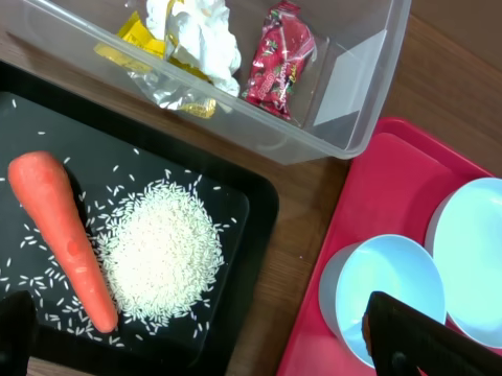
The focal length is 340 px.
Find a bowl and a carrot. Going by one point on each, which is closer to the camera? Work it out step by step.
Bowl: pixel (385, 264), depth ~ 34.5 cm
Carrot: pixel (37, 172), depth ~ 24.5 cm
Depths: 24.5 < 34.5
Answer: carrot
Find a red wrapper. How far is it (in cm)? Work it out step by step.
Pixel: (284, 48)
Opposite edges: (257, 50), (302, 65)
Apparent span = sqrt((302 - 257)**2 + (65 - 50)**2) = 47 px
Actual span ~ 4.7 cm
Distance from the camera = focal length * actual span / apparent span = 340 * 4.7 / 47 = 34.0 cm
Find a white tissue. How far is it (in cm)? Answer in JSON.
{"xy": [206, 50], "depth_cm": 28.6}
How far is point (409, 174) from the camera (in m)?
0.378
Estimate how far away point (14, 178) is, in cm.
24.3
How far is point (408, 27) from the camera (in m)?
0.406
